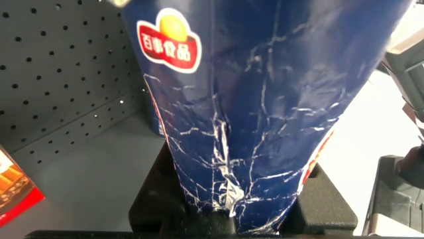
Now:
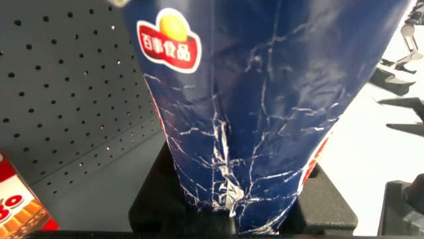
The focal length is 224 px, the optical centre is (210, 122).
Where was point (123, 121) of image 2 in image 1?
[111, 89]
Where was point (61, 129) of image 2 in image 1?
[41, 93]
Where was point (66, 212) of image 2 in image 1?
[52, 182]
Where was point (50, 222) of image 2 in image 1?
[34, 191]
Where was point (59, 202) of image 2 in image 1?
[45, 172]
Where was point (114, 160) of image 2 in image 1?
[104, 131]
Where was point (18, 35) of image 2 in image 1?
out of view
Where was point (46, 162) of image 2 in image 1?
[26, 128]
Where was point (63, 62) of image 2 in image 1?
[37, 13]
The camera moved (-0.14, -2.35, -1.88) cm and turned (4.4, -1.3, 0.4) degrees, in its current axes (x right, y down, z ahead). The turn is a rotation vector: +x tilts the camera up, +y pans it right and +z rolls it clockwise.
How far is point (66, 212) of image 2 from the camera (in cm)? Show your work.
In image 1: (52, 182)
Lens distortion: small
Without the rotation = (52, 182) rotated by (-4.4, 1.3, -0.4) degrees = (56, 201)
Shift in y = 201 - 212 = -11 px
Pixels from centre = 201 - 122 = 79 px
Depth = (focal length * move down - pixels from centre * move ahead) / shift = (224 * (-2.35) - 79 * (-1.88)) / (-11) = (-526.4 - (-148.52)) / (-11) = -377.88 / (-11) = 34.4 cm
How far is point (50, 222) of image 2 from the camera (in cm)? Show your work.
In image 1: (34, 191)
Lens distortion: small
Without the rotation = (34, 191) rotated by (-4.4, 1.3, -0.4) degrees = (38, 210)
Shift in x = 38 - 50 = -12 px
Pixels from centre = 38 - 210 = -172 px
Depth = (focal length * move right - pixels from centre * move ahead) / shift = (224 * (-0.14) - (-172) * (-1.88)) / (-12) = (-31.36 - 323.36) / (-12) = -354.72 / (-12) = 29.6 cm
